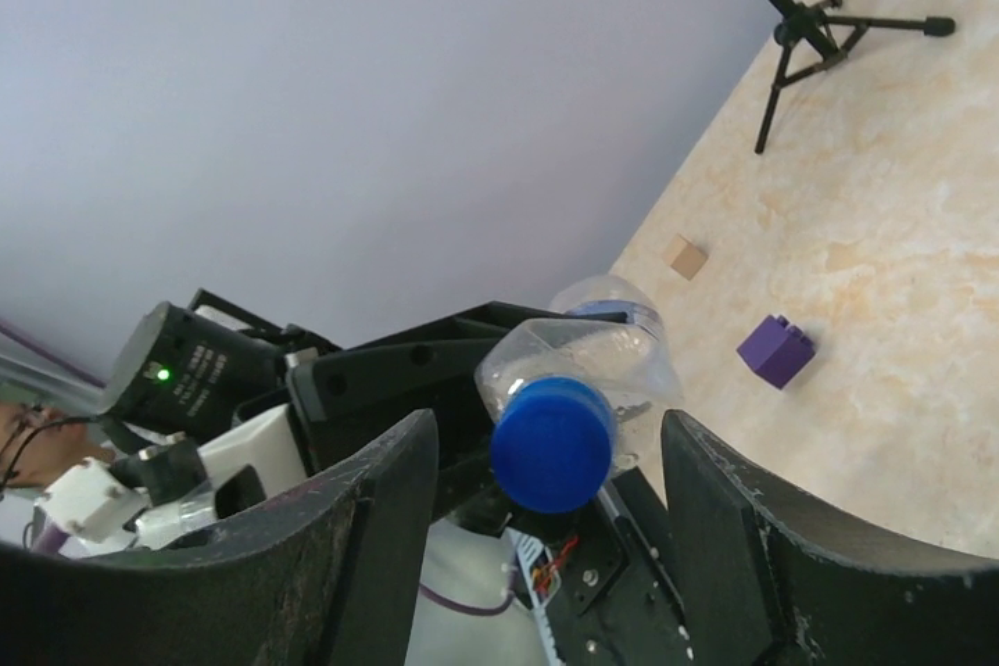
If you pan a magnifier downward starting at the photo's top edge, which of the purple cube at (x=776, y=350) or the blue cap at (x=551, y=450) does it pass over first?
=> The purple cube.
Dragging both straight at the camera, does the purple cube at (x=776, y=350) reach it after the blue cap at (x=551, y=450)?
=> Yes.
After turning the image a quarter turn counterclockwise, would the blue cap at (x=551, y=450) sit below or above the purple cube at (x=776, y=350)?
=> Below.
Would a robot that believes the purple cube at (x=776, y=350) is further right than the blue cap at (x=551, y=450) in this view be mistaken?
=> No.
